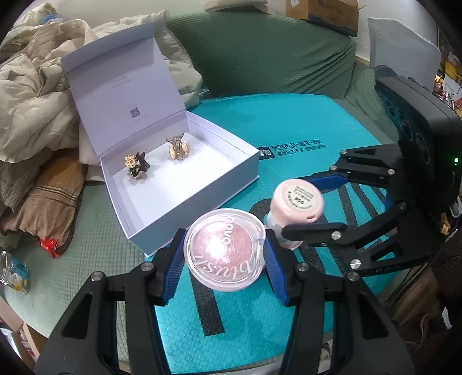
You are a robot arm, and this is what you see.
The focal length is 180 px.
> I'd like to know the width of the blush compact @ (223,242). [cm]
~4.6 centimeters.
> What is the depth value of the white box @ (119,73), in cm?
~27.0 centimeters.
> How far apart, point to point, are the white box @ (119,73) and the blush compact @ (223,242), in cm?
~38.9 centimeters.
